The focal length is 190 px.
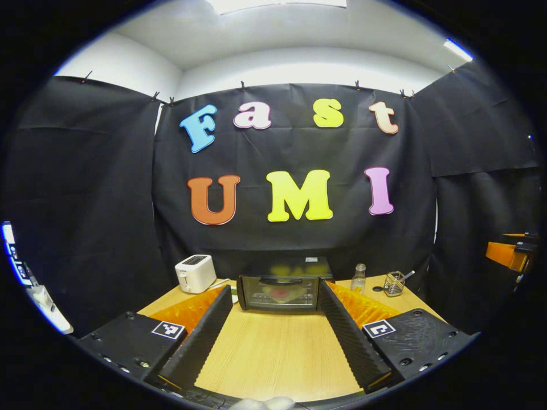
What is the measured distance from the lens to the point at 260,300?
54.5 centimetres

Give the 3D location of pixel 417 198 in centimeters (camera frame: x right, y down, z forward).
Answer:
(80.5, -4.7, 78.8)

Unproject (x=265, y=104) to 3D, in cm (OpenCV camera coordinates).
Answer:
(-5.1, -65.3, 89.5)

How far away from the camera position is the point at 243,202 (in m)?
0.913

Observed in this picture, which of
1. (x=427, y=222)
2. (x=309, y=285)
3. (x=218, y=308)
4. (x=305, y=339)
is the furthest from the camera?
(x=427, y=222)

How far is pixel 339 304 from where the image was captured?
0.098 m

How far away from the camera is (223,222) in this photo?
907mm

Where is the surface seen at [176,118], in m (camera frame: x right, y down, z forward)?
(-0.625, -0.629, 0.924)

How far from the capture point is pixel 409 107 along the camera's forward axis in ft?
2.529

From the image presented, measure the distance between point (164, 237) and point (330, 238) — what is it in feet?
2.963

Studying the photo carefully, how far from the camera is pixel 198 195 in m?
0.908

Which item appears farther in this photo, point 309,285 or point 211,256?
point 211,256

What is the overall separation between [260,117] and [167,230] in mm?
880

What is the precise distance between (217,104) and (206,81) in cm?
32.8

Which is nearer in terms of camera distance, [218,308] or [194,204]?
[218,308]

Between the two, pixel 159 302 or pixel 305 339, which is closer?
pixel 305 339

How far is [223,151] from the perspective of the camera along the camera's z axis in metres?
0.927

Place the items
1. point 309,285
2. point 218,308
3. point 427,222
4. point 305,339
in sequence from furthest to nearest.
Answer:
1. point 427,222
2. point 309,285
3. point 305,339
4. point 218,308

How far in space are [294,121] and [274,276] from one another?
856 mm

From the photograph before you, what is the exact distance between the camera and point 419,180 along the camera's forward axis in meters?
0.784

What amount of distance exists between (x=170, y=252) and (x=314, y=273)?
80.9 centimetres

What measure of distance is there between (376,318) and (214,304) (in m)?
0.106

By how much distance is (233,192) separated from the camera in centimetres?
91.5
